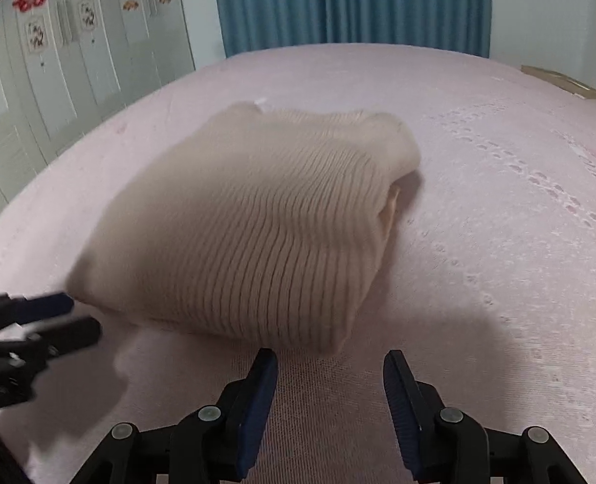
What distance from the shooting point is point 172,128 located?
1.612 feet

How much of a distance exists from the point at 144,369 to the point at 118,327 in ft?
0.15

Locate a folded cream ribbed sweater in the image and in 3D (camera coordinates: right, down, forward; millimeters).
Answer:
(255, 231), at (-18, -4, 128)

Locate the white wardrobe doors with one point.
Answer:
[55,50]

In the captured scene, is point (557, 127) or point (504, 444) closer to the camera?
point (504, 444)

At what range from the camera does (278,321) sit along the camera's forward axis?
112mm

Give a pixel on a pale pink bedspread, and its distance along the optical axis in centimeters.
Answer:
(544, 266), 16.2 centimeters

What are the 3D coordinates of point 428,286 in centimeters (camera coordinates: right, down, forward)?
(7.6, 2.5, 16.5)

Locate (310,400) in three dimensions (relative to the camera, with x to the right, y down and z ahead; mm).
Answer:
(5, 73, 126)

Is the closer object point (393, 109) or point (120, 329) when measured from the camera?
point (120, 329)

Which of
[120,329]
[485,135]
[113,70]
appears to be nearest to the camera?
[120,329]

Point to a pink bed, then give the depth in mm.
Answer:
[520, 290], 151 mm

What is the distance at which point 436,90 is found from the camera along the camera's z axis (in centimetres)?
49.8

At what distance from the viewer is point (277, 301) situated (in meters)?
0.11

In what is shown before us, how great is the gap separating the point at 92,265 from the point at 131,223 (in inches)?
1.49

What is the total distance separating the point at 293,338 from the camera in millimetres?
112

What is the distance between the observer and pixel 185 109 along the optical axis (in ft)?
1.94

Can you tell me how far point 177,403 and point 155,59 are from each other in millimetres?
2410

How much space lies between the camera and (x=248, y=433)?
6.9 cm

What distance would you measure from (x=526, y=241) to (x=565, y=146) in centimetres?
32.2

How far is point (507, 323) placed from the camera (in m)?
0.14
